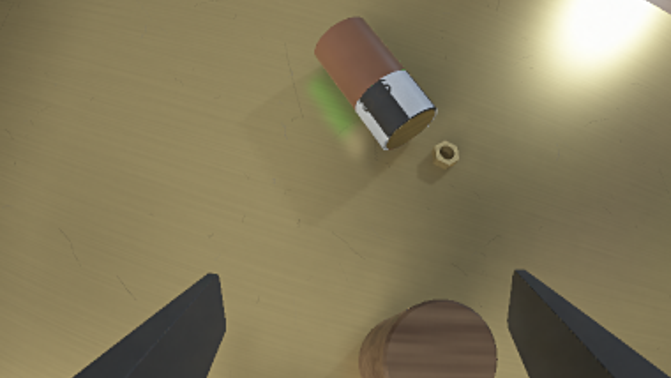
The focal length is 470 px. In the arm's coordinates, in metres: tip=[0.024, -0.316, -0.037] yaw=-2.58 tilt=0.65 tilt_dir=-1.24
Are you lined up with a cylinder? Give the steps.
Cylinder: pixel (429, 359)
Going straight down, the gripper lands at: (338, 324)
Gap right in the picture ~ 0.018 m
Gap up in the picture ~ -0.014 m
Picture right, in the arm's axes = (cos(yaw), sin(yaw)) = (cos(-2.58), sin(-2.58)) = (-0.846, -0.533)
Picture up, in the arm's axes = (-sin(yaw), cos(yaw)) = (0.533, -0.846)
Move = gap right * picture right + gap up * picture up = 0.018 * (-0.846, -0.533) + (-0.014) * (0.533, -0.846) = (-0.023, 0.002) m
New position = tip + move = (0.024, -0.316) + (-0.023, 0.002) = (0.001, -0.314) m
Length of the move = sqrt((-0.023)**2 + 0.002**2) = 0.023 m
Lined up (within 0.02 m)? 0.023 >= 0.02, so no
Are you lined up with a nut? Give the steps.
Nut: pixel (449, 151)
Going straight down, the gripper lands at: (338, 324)
Gap right in the picture ~ 0.045 m
Gap up in the picture ~ 0.069 m
Picture right, in the arm's axes = (cos(yaw), sin(yaw)) = (cos(-2.58), sin(-2.58)) = (-0.846, -0.533)
Picture up, in the arm's axes = (-sin(yaw), cos(yaw)) = (0.533, -0.846)
Move = gap right * picture right + gap up * picture up = 0.045 * (-0.846, -0.533) + 0.069 * (0.533, -0.846) = (-0.001, -0.082) m
New position = tip + move = (0.024, -0.316) + (-0.001, -0.082) = (0.023, -0.398) m
Length of the move = sqrt((-0.001)**2 + (-0.082)**2) = 0.082 m
Lined up (within 0.02 m)? 0.082 >= 0.02, so no
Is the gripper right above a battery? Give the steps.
Battery: pixel (375, 82)
Going straight down, the gripper lands at: (338, 324)
Gap right in the picture ~ 0.009 m
Gap up in the picture ~ 0.084 m
Picture right, in the arm's axes = (cos(yaw), sin(yaw)) = (cos(-2.58), sin(-2.58)) = (-0.846, -0.533)
Picture up, in the arm's axes = (-sin(yaw), cos(yaw)) = (0.533, -0.846)
Move = gap right * picture right + gap up * picture up = 0.009 * (-0.846, -0.533) + 0.084 * (0.533, -0.846) = (0.037, -0.076) m
New position = tip + move = (0.024, -0.316) + (0.037, -0.076) = (0.061, -0.392) m
Length of the move = sqrt(0.037**2 + (-0.076)**2) = 0.085 m
Lined up (within 0.02 m)? 0.085 >= 0.02, so no
